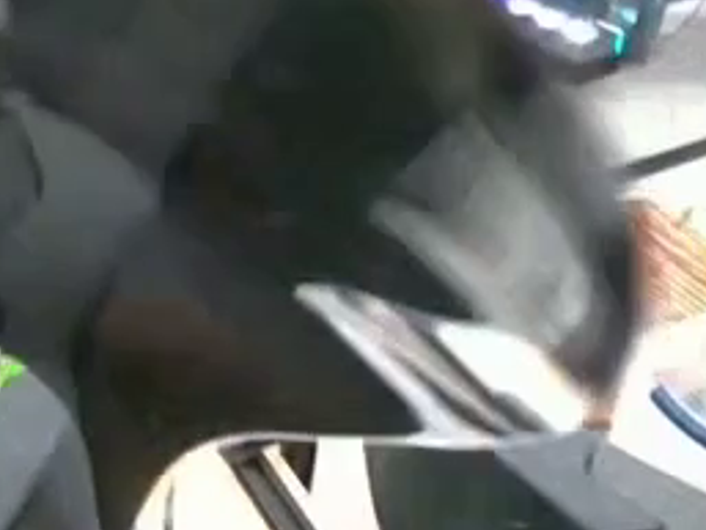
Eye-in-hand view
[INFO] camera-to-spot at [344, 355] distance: 74mm
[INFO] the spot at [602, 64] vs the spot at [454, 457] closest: the spot at [454, 457]
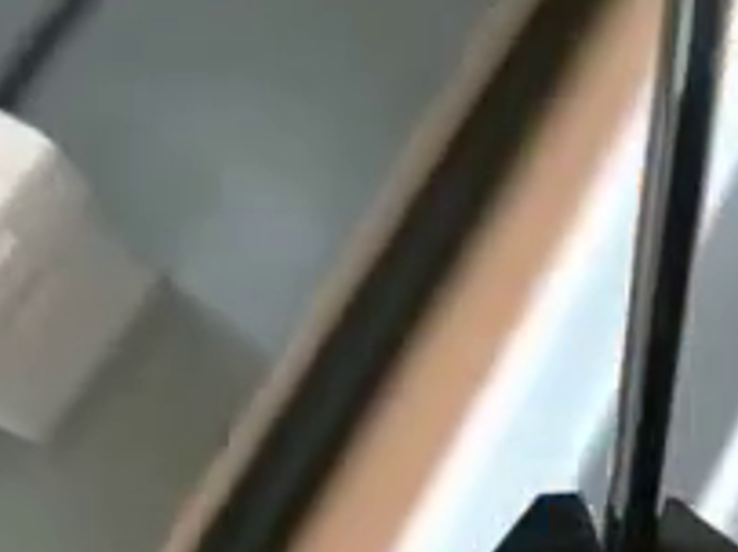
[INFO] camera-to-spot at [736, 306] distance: 333mm
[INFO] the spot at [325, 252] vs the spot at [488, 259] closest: the spot at [488, 259]
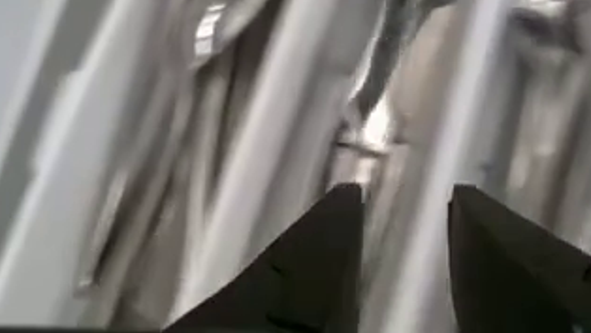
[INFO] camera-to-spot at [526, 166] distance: 199mm
